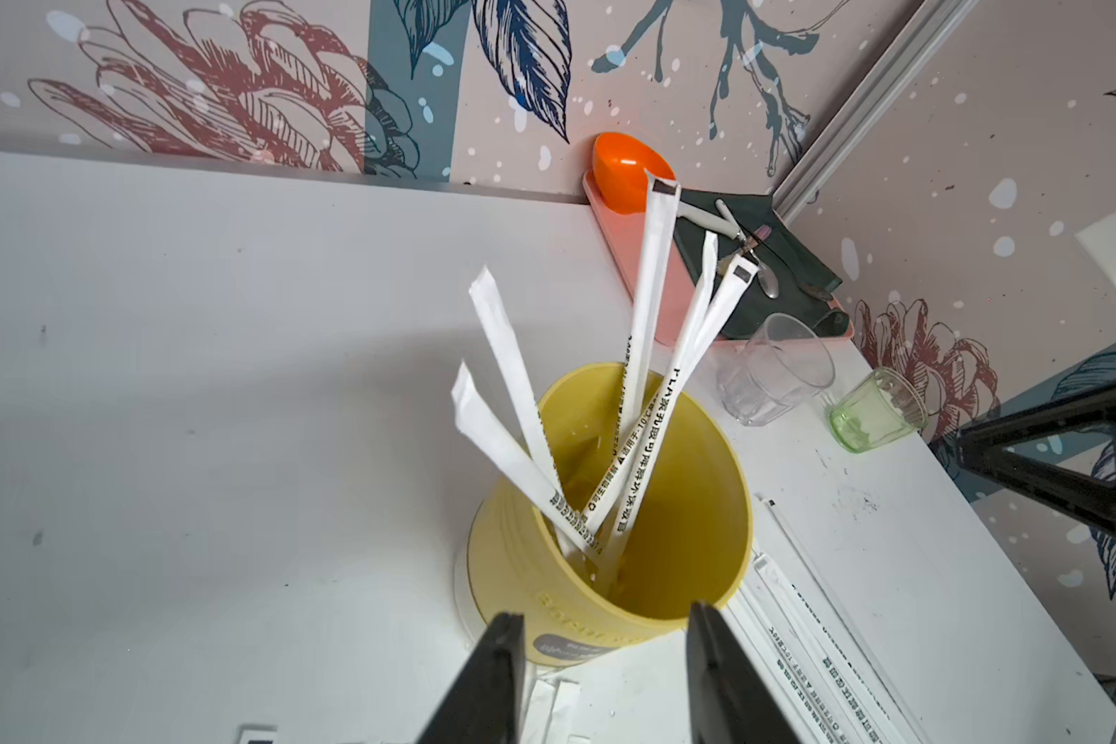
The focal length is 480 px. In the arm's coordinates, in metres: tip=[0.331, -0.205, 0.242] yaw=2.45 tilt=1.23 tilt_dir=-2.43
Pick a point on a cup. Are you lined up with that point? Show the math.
Cup: pixel (779, 370)
Spot straight below the gripper: (422, 740)
Gap right in the picture ≈ 0.240 m
Gap up in the picture ≈ 0.254 m
Picture right, in the arm's axes = (cos(yaw), sin(yaw)) = (cos(2.45), sin(2.45)) = (-0.770, 0.638)
Picture up, in the arm's axes = (-sin(yaw), cos(yaw)) = (-0.638, -0.770)
Move = gap right × picture right + gap up × picture up = 0.240 × (-0.770, 0.638) + 0.254 × (-0.638, -0.770) = (-0.347, -0.042) m
Goal = tip + move = (0.331, -0.205) + (-0.347, -0.042) = (-0.016, -0.247) m
Length of the move = √((-0.347)² + (-0.042)²) = 0.350 m
Lined up (within 0.02 m)? 0.350 ≥ 0.02, so no
